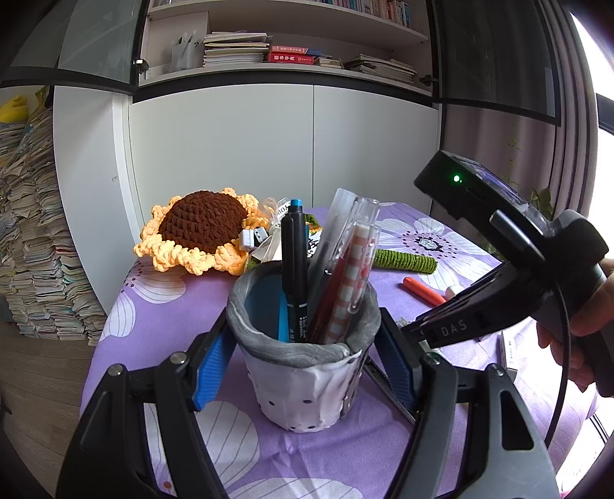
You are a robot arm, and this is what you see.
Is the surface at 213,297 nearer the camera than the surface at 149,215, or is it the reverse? the surface at 213,297
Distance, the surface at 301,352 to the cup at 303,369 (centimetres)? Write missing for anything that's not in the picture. about 0.6 cm
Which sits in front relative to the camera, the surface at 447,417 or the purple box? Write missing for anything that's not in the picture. missing
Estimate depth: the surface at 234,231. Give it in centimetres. about 28.9 cm
